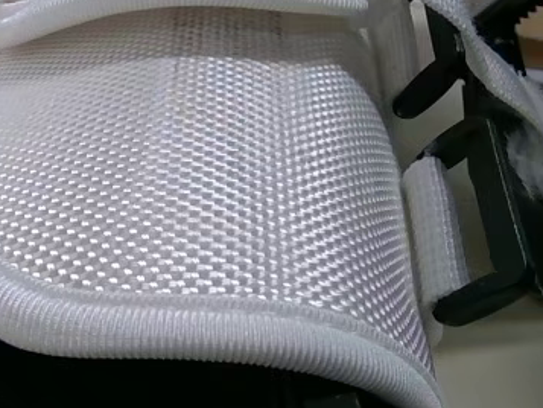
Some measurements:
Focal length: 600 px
Relative to the camera, the surface at [168, 72] sits at a depth of 8.3 cm.
The distance from the camera to the surface at [82, 15] comes out to 8.6 cm.
Measured in 3D, the distance from the surface at [168, 72] to the surface at [203, 297] is 3.6 cm.
By my estimate, the surface at [225, 280] is 6.1 cm from the camera.
From where the picture was taken, the surface at [203, 297] is about 6.0 cm away.
The depth at the surface at [69, 229] is 6.5 cm.
